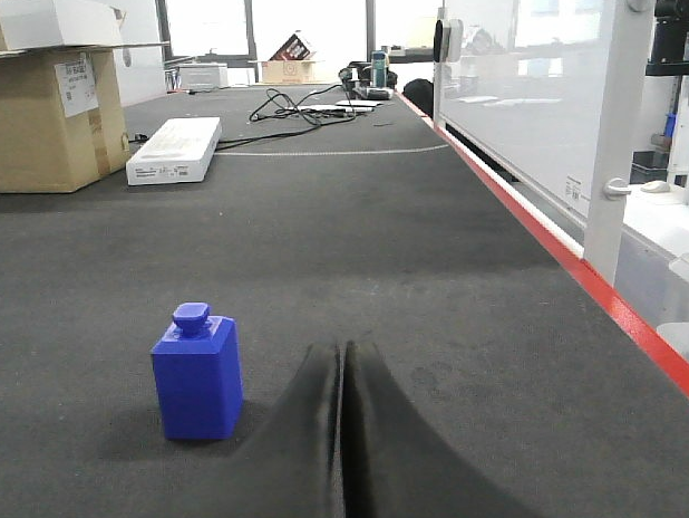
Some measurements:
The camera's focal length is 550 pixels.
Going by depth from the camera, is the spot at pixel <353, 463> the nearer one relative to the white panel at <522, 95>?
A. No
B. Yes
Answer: B
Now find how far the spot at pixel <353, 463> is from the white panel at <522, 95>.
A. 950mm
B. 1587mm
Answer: A
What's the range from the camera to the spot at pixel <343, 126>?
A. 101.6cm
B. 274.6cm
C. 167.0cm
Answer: C
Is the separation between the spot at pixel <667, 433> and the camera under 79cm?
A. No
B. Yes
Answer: B
